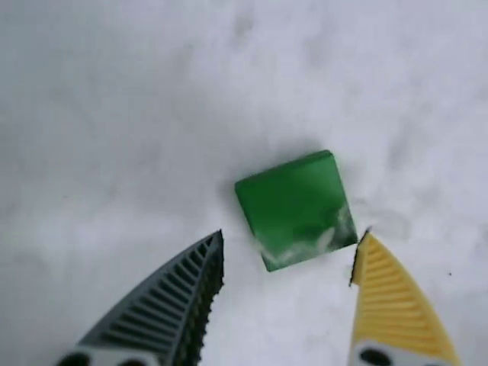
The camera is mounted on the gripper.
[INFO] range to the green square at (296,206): 12.0 centimetres
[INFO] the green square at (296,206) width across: 3.5 centimetres
